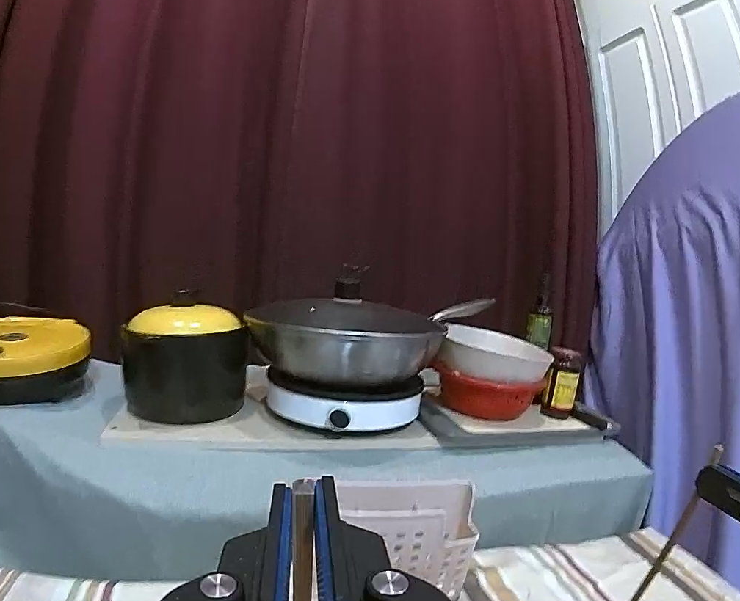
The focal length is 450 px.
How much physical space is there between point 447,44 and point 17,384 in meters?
1.254

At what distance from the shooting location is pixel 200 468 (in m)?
0.543

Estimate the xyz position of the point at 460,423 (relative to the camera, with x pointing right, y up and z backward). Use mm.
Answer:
(157, -203, -731)

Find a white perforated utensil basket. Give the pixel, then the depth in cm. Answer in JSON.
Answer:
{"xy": [415, 536], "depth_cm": 38.8}

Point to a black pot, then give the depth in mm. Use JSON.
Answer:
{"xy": [183, 360], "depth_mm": 617}

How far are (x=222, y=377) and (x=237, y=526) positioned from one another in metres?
0.244

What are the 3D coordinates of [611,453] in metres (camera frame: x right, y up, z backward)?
(0.468, -0.261, -0.727)

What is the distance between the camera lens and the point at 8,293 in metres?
0.852

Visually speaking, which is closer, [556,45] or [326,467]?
[326,467]

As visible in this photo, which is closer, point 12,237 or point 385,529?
point 385,529

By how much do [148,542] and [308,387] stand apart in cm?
32.1

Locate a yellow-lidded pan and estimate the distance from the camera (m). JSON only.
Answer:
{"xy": [15, 360], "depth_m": 0.513}

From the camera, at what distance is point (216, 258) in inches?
40.52

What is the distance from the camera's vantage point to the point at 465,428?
0.709 metres

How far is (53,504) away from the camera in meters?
0.450

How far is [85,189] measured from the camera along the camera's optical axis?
89.2 centimetres

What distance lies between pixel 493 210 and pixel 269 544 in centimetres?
117.5

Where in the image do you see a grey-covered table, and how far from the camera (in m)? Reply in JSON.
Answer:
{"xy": [77, 478], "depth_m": 0.463}

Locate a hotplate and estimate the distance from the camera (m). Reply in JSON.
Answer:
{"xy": [377, 411], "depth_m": 0.636}

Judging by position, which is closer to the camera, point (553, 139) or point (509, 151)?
point (553, 139)

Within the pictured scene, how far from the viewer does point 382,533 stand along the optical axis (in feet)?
1.249

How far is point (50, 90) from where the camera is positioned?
850 millimetres
